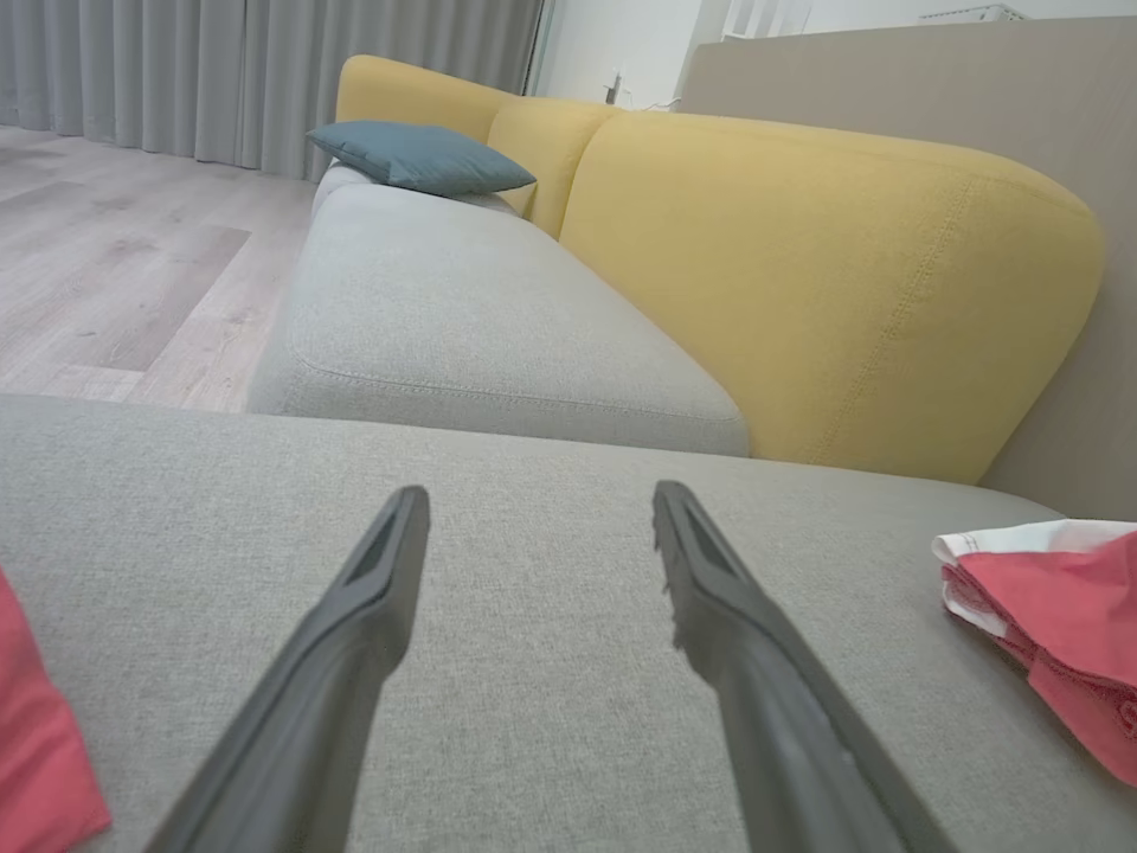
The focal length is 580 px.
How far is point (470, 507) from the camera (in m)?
0.322
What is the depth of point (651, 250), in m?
1.068
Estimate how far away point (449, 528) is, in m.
0.298
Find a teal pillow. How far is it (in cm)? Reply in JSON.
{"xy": [423, 158], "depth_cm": 148.4}
